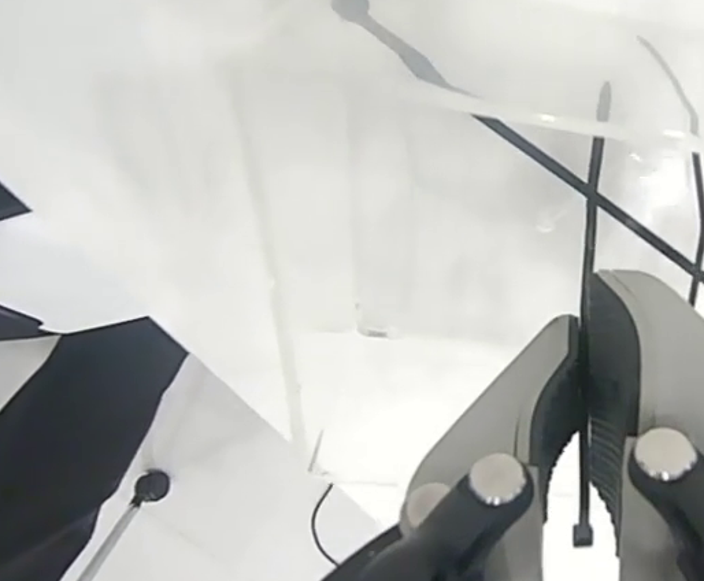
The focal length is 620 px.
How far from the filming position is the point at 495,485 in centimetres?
8.3

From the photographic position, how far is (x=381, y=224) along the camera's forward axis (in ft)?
0.479

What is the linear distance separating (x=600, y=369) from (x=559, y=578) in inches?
7.32

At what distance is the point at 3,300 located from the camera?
0.689m

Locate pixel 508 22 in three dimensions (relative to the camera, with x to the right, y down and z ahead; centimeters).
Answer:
(2.8, -4.8, 10.9)

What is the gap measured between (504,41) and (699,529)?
90mm

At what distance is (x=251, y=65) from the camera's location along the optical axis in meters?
0.129

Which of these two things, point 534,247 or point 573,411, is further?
point 534,247

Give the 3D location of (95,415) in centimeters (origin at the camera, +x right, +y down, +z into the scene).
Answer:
(-26.0, 14.3, 83.3)

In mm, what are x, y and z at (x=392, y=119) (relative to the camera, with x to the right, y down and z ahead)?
(9, -34, 128)

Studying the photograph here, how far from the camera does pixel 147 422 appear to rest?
2.914 ft

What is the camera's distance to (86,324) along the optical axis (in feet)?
2.348

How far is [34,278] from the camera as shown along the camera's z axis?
66.1cm

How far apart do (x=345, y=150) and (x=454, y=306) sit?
0.048 meters

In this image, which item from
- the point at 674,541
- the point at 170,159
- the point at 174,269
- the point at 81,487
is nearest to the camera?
the point at 674,541

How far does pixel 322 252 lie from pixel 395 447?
0.260 ft

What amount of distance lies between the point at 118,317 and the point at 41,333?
0.078 metres

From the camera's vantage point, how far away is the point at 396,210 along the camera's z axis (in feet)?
0.468

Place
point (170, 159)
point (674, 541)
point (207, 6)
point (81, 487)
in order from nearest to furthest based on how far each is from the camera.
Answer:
point (674, 541) → point (207, 6) → point (170, 159) → point (81, 487)

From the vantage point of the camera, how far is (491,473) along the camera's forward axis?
8.5 centimetres

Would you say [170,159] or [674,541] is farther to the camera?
[170,159]

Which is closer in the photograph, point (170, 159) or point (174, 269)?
point (170, 159)

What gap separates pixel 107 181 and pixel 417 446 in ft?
0.359
